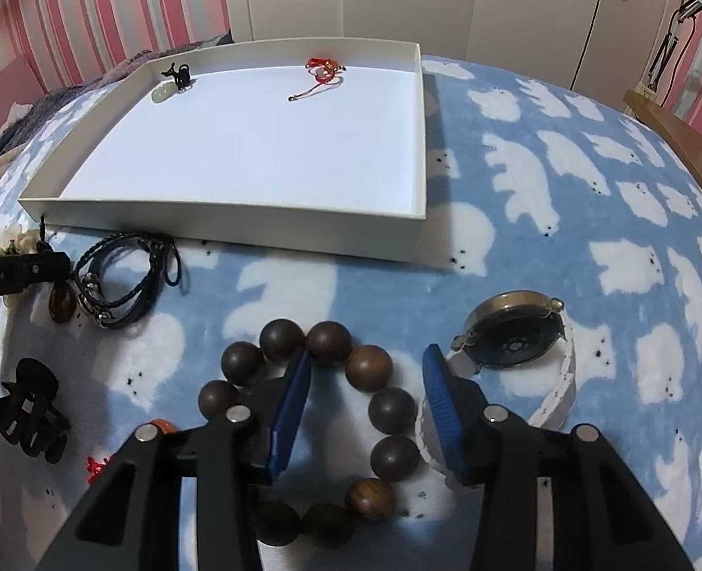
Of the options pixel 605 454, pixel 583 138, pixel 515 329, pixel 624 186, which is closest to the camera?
pixel 605 454

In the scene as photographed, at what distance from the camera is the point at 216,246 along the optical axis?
6.58 inches

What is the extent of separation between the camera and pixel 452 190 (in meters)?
0.19

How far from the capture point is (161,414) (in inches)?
4.77

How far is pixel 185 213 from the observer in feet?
0.47

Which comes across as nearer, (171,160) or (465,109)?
(171,160)

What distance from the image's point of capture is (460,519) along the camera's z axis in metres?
0.10

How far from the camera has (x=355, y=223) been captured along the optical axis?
139 mm

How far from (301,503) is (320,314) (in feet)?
0.28

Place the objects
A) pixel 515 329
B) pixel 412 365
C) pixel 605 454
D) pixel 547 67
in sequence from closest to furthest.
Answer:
1. pixel 605 454
2. pixel 515 329
3. pixel 412 365
4. pixel 547 67

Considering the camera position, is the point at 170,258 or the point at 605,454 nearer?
the point at 605,454

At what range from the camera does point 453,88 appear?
256 mm

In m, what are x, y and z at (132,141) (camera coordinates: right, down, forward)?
(-0.207, -0.130, 0.226)

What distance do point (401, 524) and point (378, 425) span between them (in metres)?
0.04

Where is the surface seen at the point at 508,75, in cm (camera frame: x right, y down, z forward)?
(18.4, -24.6, 28.4)

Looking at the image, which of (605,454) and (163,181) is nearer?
(605,454)

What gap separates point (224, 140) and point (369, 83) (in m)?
0.14

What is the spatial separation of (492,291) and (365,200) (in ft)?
0.28

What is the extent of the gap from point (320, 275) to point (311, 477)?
94 mm

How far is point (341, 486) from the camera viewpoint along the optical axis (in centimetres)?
11.0

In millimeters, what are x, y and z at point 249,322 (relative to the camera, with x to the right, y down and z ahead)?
(-48, 18, 145)

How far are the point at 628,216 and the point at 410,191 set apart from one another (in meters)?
0.18

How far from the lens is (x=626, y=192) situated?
0.19 m
